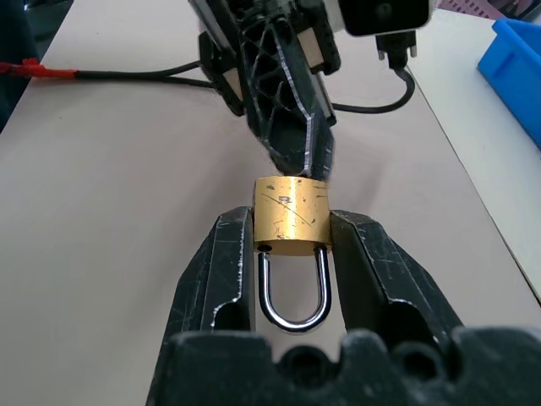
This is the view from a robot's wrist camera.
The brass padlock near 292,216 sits 4.0 in from the camera.
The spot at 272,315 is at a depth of 3.5 in.
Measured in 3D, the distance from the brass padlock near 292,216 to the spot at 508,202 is 11.8 in.
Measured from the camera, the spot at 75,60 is 11.4 in away.
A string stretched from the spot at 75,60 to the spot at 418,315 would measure 12.9 in.
